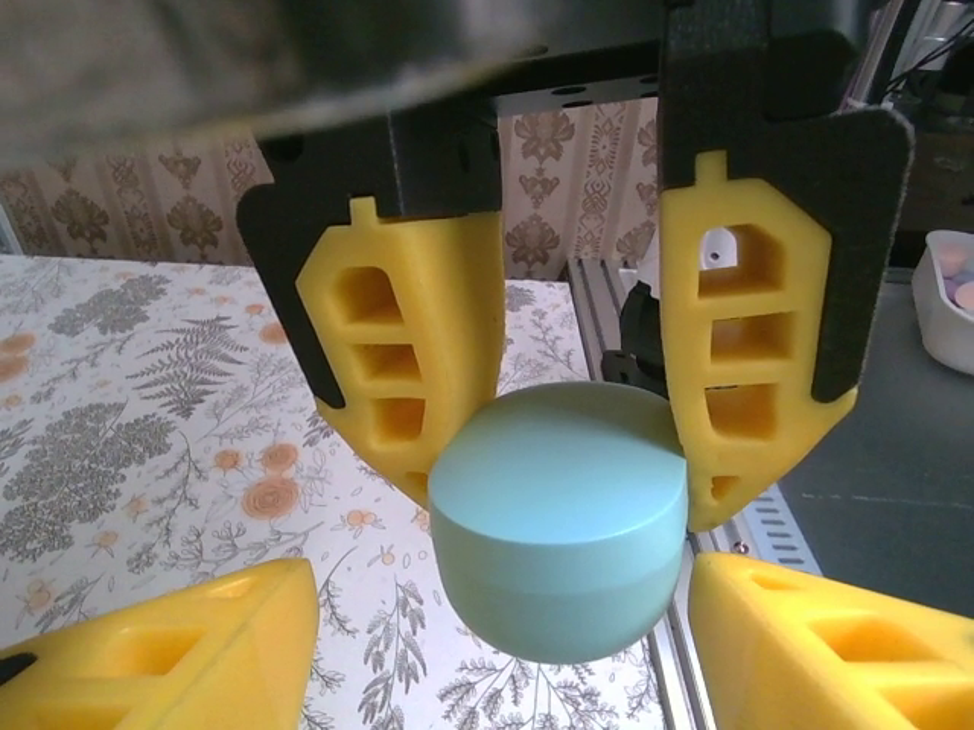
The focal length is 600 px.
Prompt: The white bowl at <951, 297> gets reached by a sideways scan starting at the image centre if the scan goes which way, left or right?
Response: right

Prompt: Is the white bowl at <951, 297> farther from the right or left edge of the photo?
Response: left

